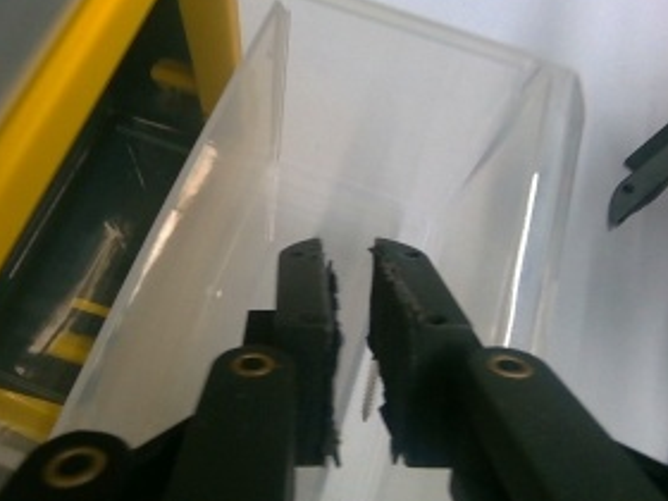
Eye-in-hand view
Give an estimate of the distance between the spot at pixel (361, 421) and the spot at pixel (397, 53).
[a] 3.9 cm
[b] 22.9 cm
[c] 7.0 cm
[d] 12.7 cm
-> [d] 12.7 cm
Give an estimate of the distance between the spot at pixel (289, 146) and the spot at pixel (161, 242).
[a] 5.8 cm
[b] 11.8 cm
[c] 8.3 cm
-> [b] 11.8 cm
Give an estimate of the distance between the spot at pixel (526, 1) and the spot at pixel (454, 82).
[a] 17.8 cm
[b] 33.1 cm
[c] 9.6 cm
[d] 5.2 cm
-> [a] 17.8 cm
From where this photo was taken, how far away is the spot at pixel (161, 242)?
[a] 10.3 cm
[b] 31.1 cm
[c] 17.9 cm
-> [a] 10.3 cm
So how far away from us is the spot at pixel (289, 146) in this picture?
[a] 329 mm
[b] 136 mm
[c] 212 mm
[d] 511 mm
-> [c] 212 mm
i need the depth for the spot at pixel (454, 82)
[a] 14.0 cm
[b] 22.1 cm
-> [a] 14.0 cm
